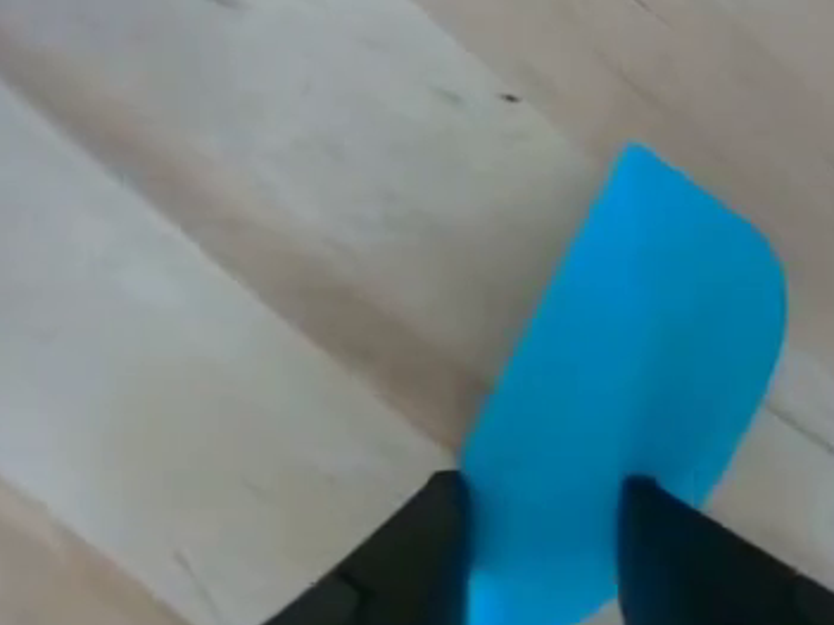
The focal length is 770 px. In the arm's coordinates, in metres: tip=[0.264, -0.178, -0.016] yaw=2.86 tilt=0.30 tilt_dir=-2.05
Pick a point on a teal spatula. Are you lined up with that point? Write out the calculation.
Teal spatula: at (621, 402)
Where the gripper would land: (543, 507)
Offset right in the image ≈ 0.009 m
Offset up in the image ≈ 0.015 m
Image right, in the arm's axes = (cos(yaw), sin(yaw)) = (cos(2.86), sin(2.86)) = (-0.961, 0.278)
Image up, in the arm's axes = (-sin(yaw), cos(yaw)) = (-0.278, -0.961)
Move = offset right × image right + offset up × image up = 0.009 × (-0.961, 0.278) + 0.015 × (-0.278, -0.961) = (-0.013, -0.012) m
Goal = tip + move = (0.264, -0.178) + (-0.013, -0.012) = (0.251, -0.190) m
Length of the move = √((-0.013)² + (-0.012)²) = 0.018 m
Lined up (within 0.02 m)? 0.018 < 0.02, so yes
